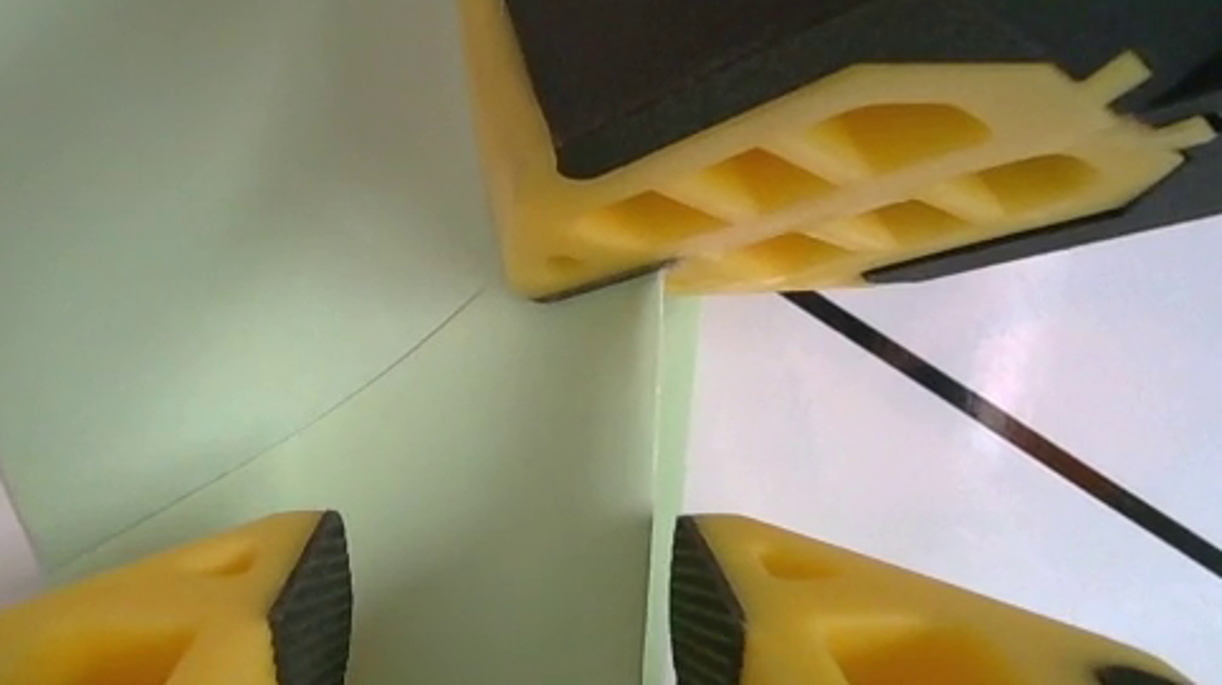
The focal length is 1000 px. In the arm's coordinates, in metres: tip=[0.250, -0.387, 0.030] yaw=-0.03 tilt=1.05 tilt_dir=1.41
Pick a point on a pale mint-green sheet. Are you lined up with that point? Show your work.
Pale mint-green sheet: at (142, 61)
Going straight down, the gripper lands at: (466, 604)
Gap right in the picture ≈ -0.047 m
Gap up in the picture ≈ 0.069 m
Picture right, in the arm's axes = (cos(yaw), sin(yaw)) = (cos(-0.03), sin(-0.03)) = (1.000, -0.030)
Picture up, in the arm's axes = (-sin(yaw), cos(yaw)) = (0.030, 1.000)
Move = gap right × picture right + gap up × picture up = -0.047 × (1.000, -0.030) + 0.069 × (0.030, 1.000) = (-0.045, 0.070) m
Goal = tip + move = (0.250, -0.387) + (-0.045, 0.070) = (0.205, -0.317) m
Distance to move = √((-0.045)² + 0.070²) = 0.083 m
Lined up (within 0.02 m)? 0.083 ≥ 0.02, so no
